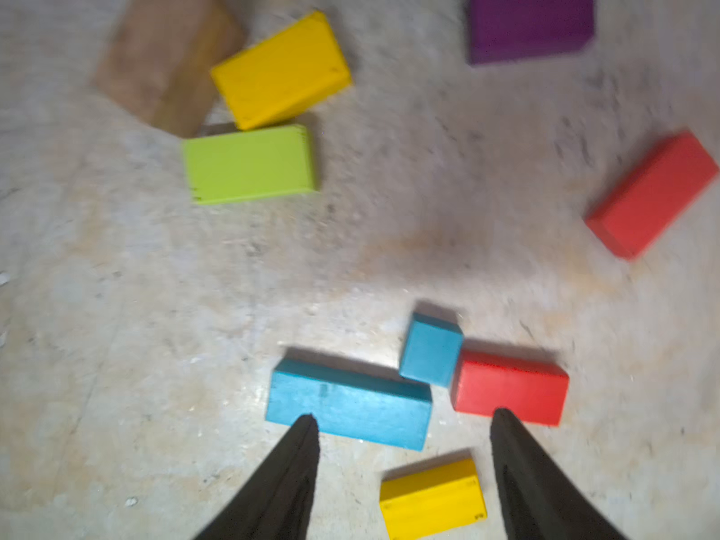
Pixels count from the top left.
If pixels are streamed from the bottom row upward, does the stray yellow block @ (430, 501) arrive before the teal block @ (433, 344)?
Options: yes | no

yes

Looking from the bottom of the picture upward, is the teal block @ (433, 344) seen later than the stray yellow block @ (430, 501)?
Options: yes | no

yes

